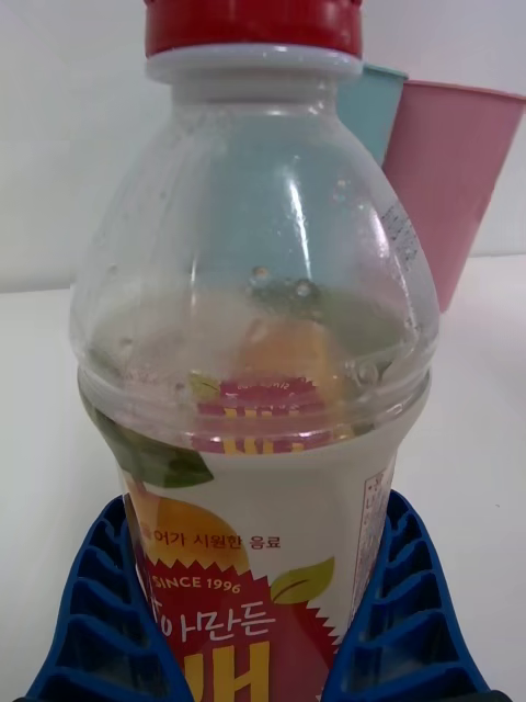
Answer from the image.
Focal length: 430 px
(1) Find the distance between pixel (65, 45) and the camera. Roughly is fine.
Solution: 352 mm
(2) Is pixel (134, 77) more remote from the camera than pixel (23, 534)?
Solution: yes
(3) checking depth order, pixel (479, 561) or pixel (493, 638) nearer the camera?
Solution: pixel (493, 638)
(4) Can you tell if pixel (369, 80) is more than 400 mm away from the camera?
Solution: no
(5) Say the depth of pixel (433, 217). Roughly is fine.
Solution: 426 mm
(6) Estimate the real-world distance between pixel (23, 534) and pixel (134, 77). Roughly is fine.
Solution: 380 mm
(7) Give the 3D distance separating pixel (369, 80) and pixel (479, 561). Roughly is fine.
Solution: 314 mm
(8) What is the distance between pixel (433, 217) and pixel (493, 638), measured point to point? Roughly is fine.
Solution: 362 mm
